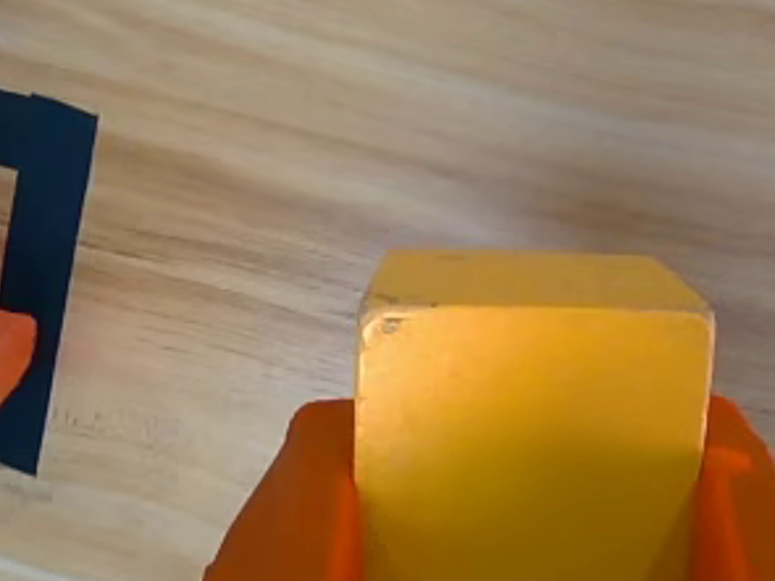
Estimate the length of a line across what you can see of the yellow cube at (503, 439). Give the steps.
Real span ~ 4.1 cm
Endpoints: (355, 435), (699, 446)
Span in the image = sqrt((699 - 355)**2 + (446 - 435)**2) = 344 px
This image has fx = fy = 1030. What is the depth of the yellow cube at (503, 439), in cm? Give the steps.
Depth = focal length * real span / span in the image = 1030 * 4.1 / 344 = 12.3 cm
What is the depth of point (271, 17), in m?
0.26
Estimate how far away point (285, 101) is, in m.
0.26
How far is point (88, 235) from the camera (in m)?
0.28
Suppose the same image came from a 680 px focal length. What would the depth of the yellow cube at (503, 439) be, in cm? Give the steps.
Depth = focal length * real span / span in the image = 680 * 4.1 / 344 = 8.1 cm
